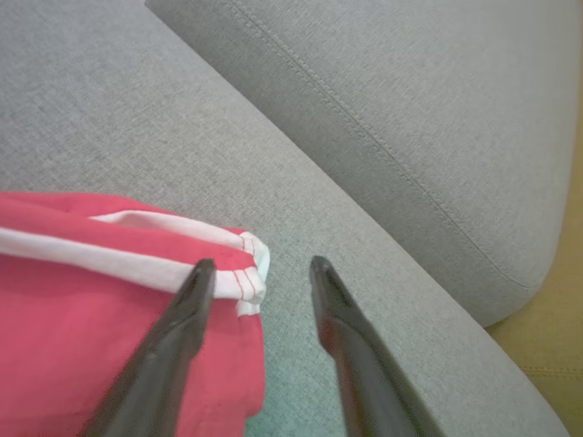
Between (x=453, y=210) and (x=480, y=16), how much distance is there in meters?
0.372

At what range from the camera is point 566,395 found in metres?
0.323

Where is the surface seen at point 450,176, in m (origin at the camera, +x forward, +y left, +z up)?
(0.329, -0.161, 0.042)

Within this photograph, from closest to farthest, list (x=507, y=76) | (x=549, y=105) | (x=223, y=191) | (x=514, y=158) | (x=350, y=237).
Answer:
(x=223, y=191) → (x=350, y=237) → (x=514, y=158) → (x=507, y=76) → (x=549, y=105)

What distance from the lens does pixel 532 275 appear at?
14.55 inches

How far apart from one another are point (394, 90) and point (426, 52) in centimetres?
9.1

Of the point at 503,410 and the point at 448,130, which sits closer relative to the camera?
the point at 503,410

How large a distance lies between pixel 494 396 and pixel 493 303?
169 millimetres

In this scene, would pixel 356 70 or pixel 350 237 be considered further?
pixel 356 70

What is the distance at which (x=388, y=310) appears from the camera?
0.198 meters

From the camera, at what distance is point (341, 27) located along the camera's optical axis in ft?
1.080

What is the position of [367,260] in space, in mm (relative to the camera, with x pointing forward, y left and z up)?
(208, -51, -29)

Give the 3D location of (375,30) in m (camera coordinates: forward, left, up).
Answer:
(0.348, -0.089, 0.203)

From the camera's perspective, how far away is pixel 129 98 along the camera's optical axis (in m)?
0.161

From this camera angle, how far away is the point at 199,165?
0.557ft

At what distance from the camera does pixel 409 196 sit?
32.0 cm

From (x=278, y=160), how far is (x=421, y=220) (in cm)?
19.2

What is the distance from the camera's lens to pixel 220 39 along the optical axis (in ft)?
0.993

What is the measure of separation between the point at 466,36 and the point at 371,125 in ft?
0.845

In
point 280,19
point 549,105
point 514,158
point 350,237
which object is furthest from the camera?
point 549,105

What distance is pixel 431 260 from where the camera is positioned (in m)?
0.346

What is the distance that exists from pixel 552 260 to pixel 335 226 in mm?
369

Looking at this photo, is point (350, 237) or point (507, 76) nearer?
point (350, 237)
